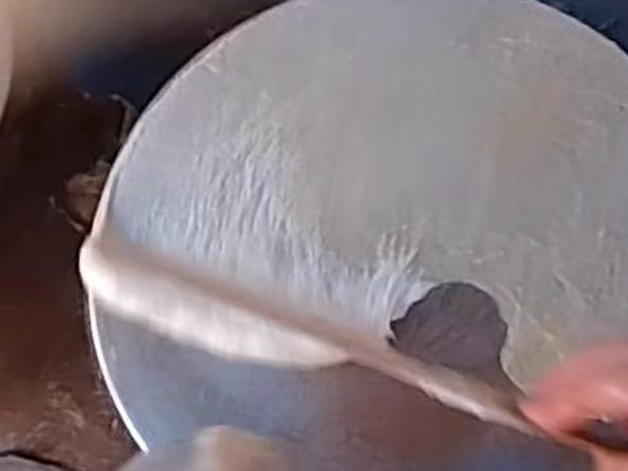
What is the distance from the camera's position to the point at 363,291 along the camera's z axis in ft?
1.696

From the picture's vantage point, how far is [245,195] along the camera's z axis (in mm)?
558

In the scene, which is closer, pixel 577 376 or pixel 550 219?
pixel 577 376

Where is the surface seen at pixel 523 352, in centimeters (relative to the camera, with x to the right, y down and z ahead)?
(11.9, 6.6, 49.7)

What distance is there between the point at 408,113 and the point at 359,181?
57 mm

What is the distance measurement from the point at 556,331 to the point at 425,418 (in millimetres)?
90

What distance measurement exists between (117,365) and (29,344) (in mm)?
215

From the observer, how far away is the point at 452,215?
1.738 feet

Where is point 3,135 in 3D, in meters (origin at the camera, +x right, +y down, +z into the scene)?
(-0.205, -0.067, 0.602)

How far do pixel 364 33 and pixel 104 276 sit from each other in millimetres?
230

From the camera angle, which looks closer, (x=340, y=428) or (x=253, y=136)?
(x=340, y=428)

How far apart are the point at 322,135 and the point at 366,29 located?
0.085 metres

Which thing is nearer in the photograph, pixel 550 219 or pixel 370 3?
pixel 550 219

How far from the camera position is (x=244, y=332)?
0.502 m

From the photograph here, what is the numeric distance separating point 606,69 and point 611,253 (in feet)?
0.424

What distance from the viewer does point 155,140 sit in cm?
58.7

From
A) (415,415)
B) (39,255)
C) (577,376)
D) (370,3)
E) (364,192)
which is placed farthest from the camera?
(39,255)

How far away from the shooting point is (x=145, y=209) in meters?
0.567

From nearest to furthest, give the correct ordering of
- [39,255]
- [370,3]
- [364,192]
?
[364,192] < [370,3] < [39,255]

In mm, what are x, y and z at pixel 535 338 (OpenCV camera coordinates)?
(126, 58, 499)

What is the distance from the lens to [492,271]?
51.5cm

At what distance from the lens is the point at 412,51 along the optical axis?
57.8 cm

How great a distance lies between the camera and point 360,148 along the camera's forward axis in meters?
0.556
